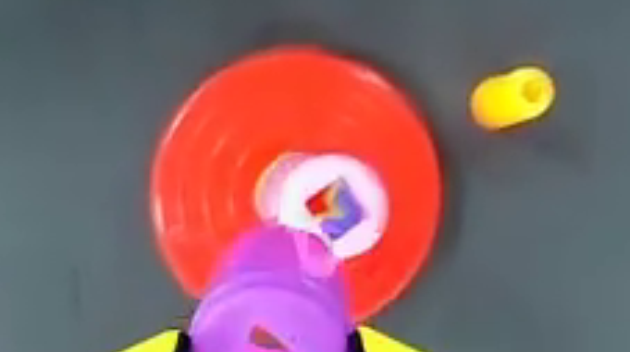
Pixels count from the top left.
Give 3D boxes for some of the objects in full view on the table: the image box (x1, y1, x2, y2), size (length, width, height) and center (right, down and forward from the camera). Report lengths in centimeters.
yellow cup: [469, 67, 555, 130]; [3.7, 3.0, 4.9]; [11.8, -4.4, 34.0] cm

